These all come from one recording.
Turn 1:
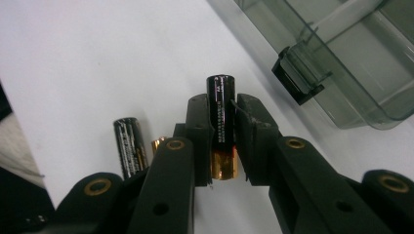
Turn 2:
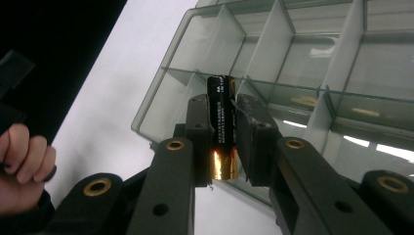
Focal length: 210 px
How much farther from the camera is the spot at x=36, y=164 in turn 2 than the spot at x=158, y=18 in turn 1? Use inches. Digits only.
3.3
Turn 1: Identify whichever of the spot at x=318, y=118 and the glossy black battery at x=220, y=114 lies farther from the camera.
spot at x=318, y=118
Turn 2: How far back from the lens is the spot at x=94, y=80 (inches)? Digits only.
15.3
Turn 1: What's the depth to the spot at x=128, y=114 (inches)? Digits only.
5.3
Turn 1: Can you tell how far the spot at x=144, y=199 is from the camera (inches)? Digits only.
2.1
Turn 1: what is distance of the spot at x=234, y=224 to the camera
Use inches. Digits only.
4.6
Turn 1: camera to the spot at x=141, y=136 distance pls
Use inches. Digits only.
5.0
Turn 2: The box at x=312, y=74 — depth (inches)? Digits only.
6.1
